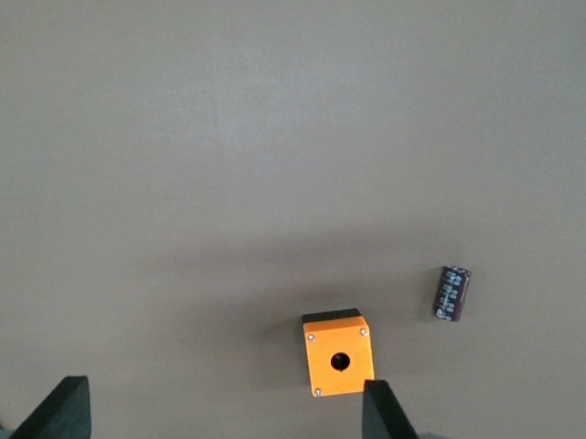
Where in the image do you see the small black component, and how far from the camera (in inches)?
(451, 294), 22 in
